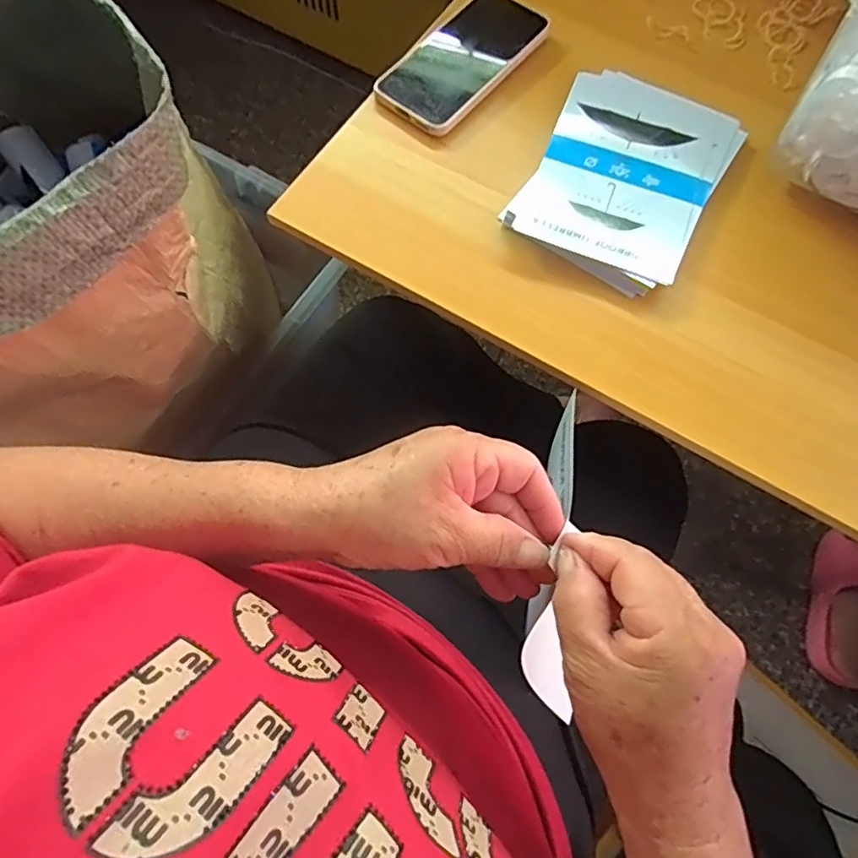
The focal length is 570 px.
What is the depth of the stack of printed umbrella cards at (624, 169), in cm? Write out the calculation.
Opposite edges: (674, 93), (580, 267)
True size ≈ 15.5 cm
Size in the image = √((674 − 580)² + (267 − 93)²) = 198 px
Depth = focal length × true size ÷ size in the image = 570 × 15.5 ÷ 198 = 44.6 cm
